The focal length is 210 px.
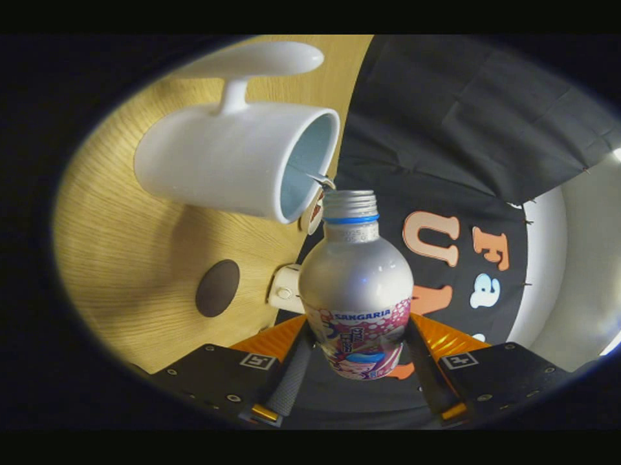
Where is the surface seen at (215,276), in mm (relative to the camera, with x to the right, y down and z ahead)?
(-106, 53, 212)

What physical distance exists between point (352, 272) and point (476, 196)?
1113mm

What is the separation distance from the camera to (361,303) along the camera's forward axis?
0.298ft

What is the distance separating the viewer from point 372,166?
93.1cm

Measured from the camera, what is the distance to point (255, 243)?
0.994 feet

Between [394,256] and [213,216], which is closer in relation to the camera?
[394,256]

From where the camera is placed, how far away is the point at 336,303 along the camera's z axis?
9.4 centimetres

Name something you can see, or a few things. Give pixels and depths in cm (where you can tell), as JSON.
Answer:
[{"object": "small white fitting", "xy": [284, 289], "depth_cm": 44.9}, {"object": "wooden tabletop", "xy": [129, 271]}, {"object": "bottle", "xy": [355, 284], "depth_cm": 9.2}, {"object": "white cup", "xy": [226, 161]}, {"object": "dark round coaster", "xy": [217, 288], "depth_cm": 22.1}]

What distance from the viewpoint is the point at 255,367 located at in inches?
2.75

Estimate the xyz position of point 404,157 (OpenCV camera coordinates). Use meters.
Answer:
(0.401, -0.391, 0.823)

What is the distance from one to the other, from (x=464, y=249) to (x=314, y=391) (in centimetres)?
100.5

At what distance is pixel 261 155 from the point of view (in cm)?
7.8

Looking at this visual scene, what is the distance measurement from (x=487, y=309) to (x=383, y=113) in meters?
1.101

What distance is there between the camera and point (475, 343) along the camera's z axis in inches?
2.72

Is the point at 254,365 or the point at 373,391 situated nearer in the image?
the point at 254,365

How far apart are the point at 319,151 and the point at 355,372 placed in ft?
0.565

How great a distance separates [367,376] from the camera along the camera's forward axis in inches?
4.41

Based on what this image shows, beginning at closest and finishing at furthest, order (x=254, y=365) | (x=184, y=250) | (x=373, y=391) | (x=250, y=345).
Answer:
(x=254, y=365)
(x=250, y=345)
(x=184, y=250)
(x=373, y=391)
